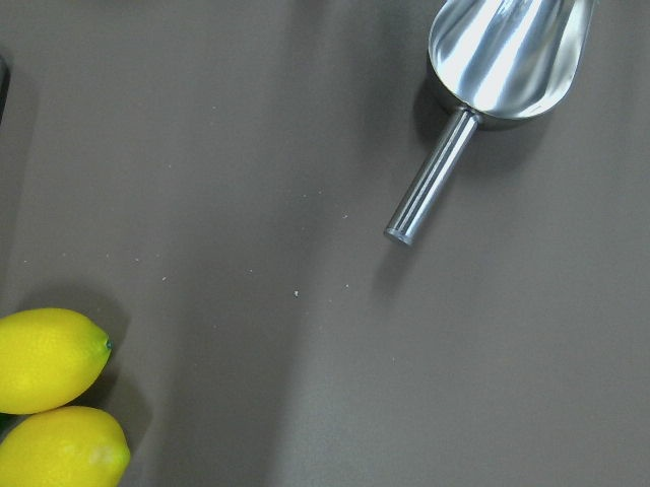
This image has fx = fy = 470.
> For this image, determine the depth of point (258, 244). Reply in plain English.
Point (258, 244) appears at a camera distance of 34.4 centimeters.
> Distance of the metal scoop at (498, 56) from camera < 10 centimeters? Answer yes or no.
No
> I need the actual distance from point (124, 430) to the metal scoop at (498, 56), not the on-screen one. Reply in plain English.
A string stretched from point (124, 430) to the metal scoop at (498, 56) would measure 37.4 centimeters.
